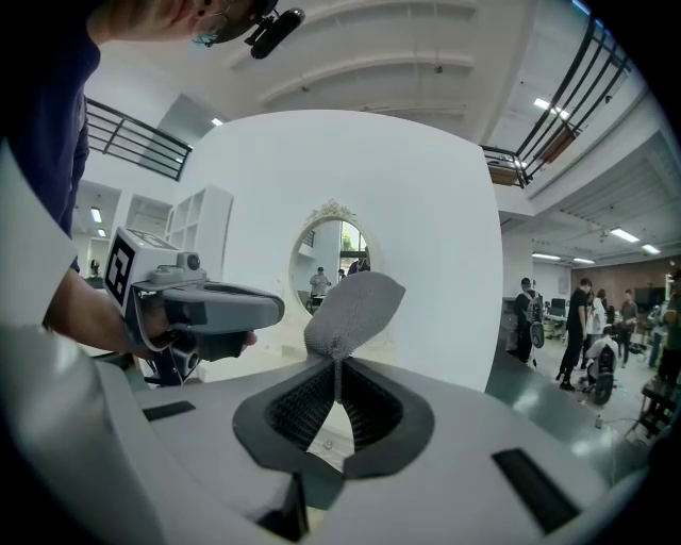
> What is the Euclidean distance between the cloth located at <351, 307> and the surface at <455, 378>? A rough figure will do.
About 92 centimetres.
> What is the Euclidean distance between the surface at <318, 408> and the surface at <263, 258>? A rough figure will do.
About 108 centimetres.
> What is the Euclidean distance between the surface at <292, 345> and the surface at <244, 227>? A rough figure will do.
About 94 centimetres.
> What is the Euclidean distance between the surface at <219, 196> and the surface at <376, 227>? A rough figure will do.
About 130 centimetres.
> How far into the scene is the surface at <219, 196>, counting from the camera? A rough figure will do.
Somewhere near 108 centimetres.
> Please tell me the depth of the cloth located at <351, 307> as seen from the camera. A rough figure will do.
About 12 centimetres.
